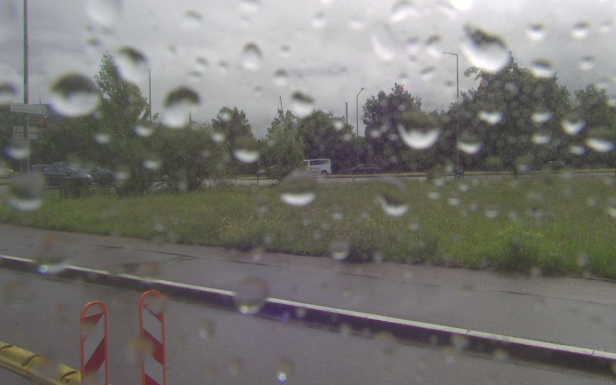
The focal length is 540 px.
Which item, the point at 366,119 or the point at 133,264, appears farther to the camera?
the point at 366,119

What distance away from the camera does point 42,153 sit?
269ft

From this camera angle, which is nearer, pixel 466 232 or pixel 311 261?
pixel 311 261

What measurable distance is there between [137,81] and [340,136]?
49177 millimetres

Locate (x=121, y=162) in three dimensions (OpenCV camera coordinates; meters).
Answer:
(-7.83, -1.23, 23.13)

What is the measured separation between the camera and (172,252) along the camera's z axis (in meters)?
9.23

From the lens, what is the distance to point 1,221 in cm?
1457

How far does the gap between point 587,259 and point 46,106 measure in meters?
15.4

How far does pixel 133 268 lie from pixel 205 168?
17410 mm

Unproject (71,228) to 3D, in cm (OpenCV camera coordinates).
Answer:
(-518, 75, 1217)

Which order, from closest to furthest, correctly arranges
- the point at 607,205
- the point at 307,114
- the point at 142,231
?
the point at 142,231 < the point at 607,205 < the point at 307,114

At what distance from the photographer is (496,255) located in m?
7.09

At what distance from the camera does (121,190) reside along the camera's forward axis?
22983 millimetres

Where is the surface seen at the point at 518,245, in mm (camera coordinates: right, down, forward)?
(2723, 659, 6803)

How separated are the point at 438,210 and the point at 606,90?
2686 inches

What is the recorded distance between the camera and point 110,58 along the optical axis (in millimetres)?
23714

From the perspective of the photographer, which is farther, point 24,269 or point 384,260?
point 24,269

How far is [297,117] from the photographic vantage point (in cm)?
6629

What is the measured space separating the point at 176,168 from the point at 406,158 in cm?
5286

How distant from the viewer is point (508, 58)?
42.2 metres

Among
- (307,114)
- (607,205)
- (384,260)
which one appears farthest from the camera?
(307,114)

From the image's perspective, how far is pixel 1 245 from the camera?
10622 mm

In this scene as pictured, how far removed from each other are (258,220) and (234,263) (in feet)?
6.62
